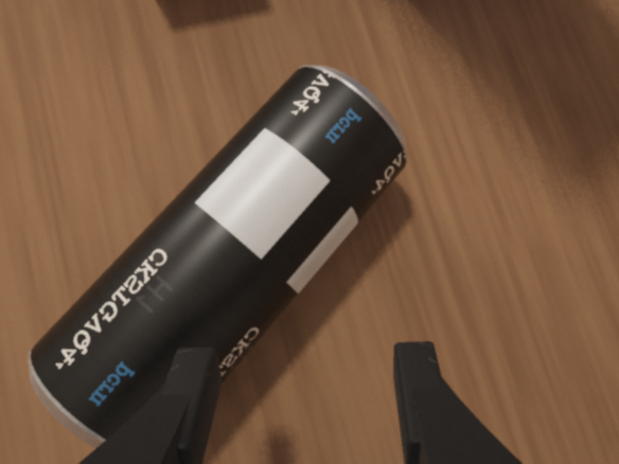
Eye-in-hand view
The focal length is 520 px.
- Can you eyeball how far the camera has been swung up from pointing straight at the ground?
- 9°.
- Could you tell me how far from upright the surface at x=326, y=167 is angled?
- 69°.
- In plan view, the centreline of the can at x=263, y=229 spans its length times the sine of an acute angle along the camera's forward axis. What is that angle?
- 50°.
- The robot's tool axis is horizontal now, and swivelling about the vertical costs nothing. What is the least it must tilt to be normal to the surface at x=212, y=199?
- 65°.
